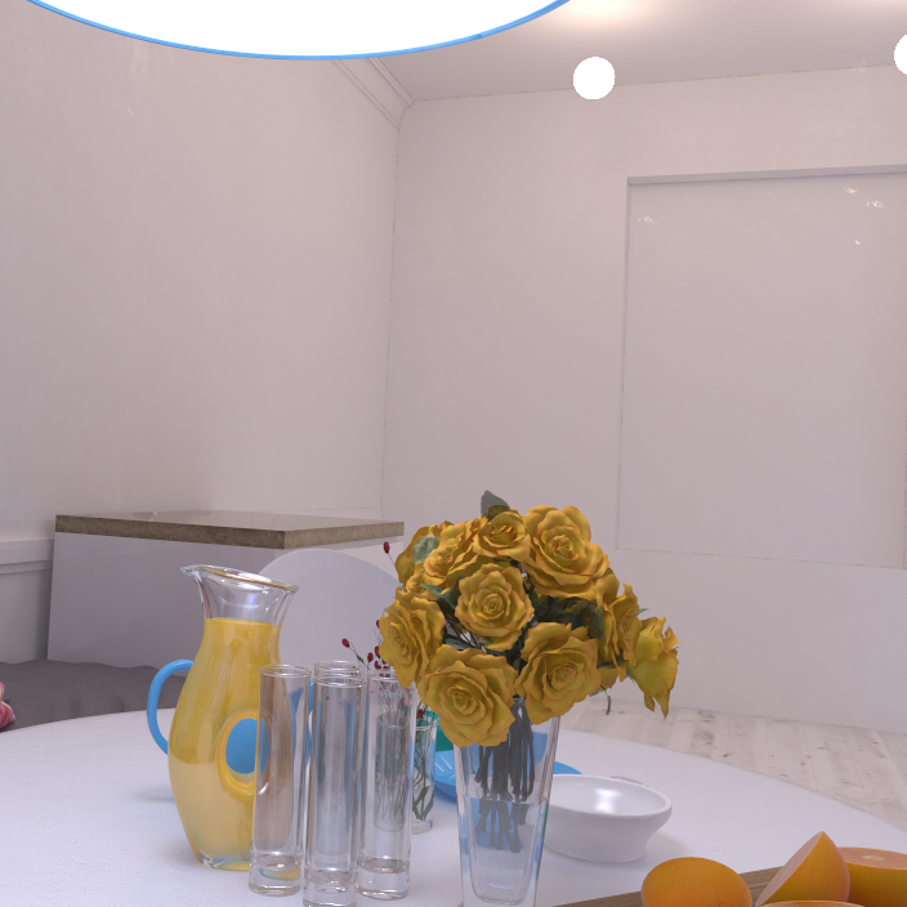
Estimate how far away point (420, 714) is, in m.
1.134
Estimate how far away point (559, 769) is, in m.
1.315
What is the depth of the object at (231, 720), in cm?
105.4
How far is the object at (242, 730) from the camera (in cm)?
123.1
